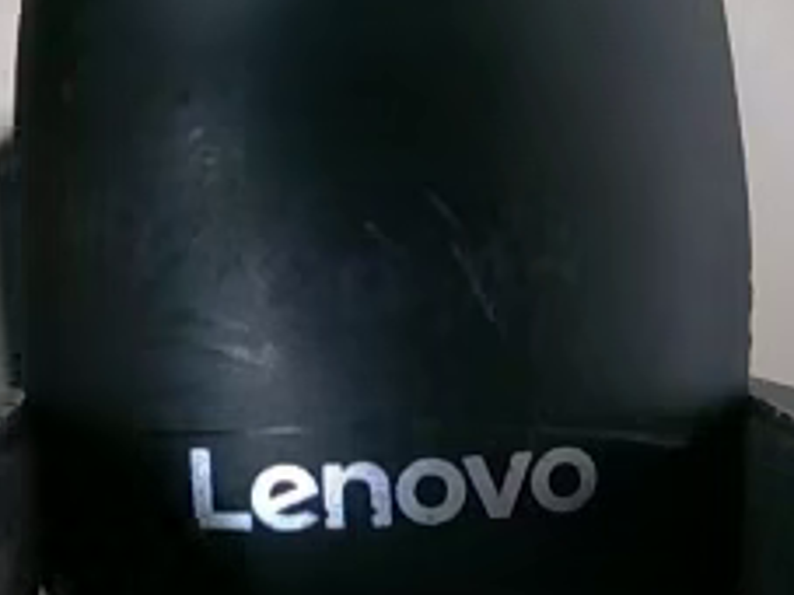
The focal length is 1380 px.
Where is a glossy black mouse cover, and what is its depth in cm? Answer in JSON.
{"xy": [390, 218], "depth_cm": 8.7}
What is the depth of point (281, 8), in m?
0.09
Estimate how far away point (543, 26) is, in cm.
9.1
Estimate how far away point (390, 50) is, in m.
0.09
